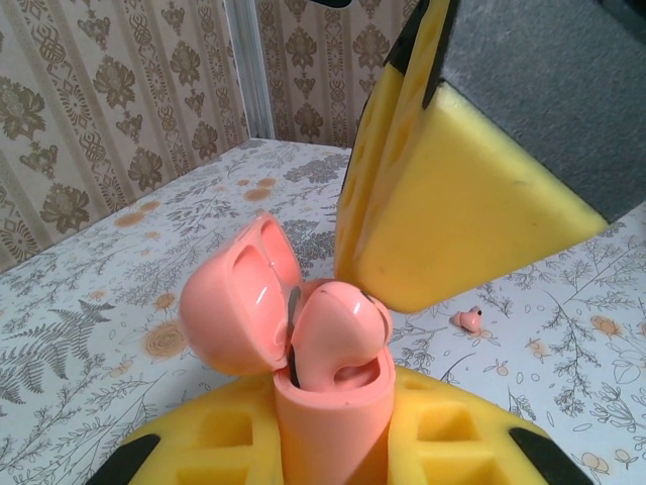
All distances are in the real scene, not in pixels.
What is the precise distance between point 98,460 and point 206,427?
0.856ft

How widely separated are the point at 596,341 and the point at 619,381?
3.8 cm

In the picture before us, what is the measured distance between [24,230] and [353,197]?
57.2 cm

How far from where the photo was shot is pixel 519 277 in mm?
382

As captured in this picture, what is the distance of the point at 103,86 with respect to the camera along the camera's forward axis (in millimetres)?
561

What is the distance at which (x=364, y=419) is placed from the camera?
6.2 cm

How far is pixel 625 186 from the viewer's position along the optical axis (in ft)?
0.198

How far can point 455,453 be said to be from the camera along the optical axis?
5.8 centimetres

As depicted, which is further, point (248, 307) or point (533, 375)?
point (533, 375)

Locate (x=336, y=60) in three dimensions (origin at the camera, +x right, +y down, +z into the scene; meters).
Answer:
(0.018, -0.331, 0.709)

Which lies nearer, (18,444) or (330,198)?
(18,444)

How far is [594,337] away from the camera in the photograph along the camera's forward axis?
12.34 inches

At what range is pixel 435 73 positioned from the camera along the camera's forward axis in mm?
61

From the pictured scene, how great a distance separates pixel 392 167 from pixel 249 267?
31 millimetres

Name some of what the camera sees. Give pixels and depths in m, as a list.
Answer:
- table [101, 334]: 0.362 m

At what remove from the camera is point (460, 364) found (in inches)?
11.94

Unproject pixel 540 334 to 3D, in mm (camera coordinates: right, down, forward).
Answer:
(176, 75, 321)

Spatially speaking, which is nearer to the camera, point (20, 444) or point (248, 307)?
point (248, 307)
